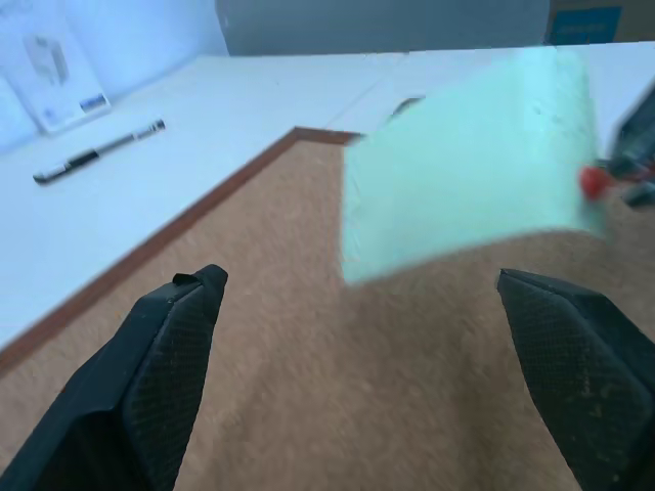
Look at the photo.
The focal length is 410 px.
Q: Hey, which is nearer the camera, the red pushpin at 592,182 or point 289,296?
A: That would be the red pushpin at 592,182.
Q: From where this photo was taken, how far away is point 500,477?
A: 12.5 cm.
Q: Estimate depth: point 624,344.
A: 6.4 cm from the camera.
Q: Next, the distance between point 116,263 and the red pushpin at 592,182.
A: It's about 24.6 cm.
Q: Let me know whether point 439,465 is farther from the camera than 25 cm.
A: No.
